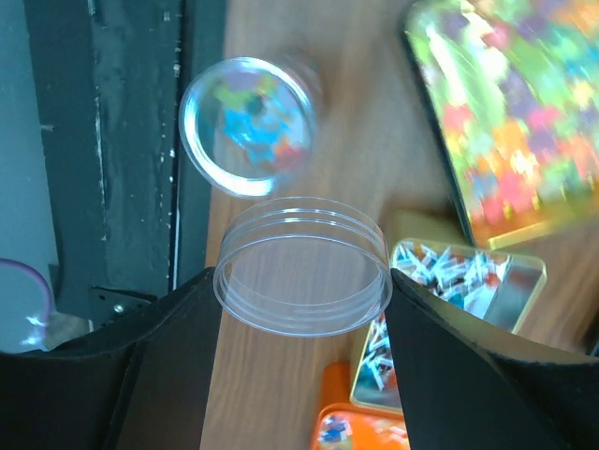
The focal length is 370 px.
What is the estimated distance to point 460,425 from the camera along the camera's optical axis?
7.4 centimetres

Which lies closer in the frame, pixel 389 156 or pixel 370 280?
pixel 370 280

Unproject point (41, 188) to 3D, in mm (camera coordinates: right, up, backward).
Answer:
(-239, 38, -328)

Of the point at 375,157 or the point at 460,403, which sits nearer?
the point at 460,403

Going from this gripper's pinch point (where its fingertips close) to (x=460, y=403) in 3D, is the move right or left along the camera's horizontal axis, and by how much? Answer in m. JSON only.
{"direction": "right", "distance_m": 0.033}

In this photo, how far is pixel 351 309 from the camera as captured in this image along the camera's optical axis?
14.3 cm

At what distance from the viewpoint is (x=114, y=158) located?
308 mm

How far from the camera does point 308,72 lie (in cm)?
24.8

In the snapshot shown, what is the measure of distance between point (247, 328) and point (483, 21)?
33.6 cm

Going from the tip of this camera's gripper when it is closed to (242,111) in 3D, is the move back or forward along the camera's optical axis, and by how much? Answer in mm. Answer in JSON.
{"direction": "forward", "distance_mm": 63}

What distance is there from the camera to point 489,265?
12.00 inches

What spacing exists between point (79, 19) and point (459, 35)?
0.262 m

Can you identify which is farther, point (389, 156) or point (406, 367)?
point (389, 156)

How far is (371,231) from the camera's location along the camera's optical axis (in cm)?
12.6

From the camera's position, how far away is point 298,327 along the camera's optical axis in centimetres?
14.4

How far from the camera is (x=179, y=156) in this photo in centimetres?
31.6

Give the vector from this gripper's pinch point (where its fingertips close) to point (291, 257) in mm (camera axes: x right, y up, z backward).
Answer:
(-4, 8, 10)

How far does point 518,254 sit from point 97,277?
38.3cm

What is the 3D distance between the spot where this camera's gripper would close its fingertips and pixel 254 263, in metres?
0.022

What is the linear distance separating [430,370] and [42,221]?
1.251ft

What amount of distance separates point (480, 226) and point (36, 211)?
1.283ft

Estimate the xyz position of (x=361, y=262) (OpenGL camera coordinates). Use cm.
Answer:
(2.0, -1.2, -13.6)

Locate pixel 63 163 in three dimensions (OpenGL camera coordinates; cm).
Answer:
(-21.0, 5.8, -31.3)

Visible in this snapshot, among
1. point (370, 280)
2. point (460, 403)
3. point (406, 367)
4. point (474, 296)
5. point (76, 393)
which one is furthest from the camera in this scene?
point (474, 296)

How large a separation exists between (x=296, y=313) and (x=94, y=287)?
1.030ft

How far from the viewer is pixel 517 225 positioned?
0.895 ft

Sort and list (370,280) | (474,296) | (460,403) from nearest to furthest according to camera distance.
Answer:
(460,403)
(370,280)
(474,296)
